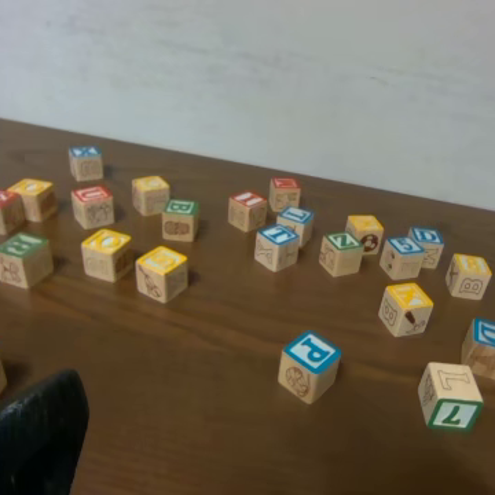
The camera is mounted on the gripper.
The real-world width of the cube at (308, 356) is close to 41 mm.
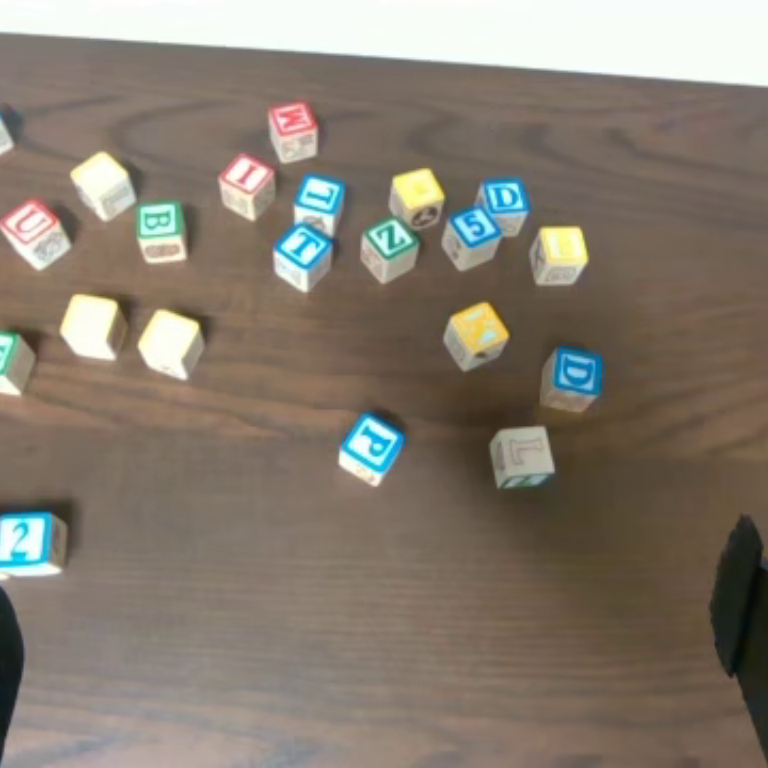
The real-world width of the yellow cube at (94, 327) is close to 38 mm.
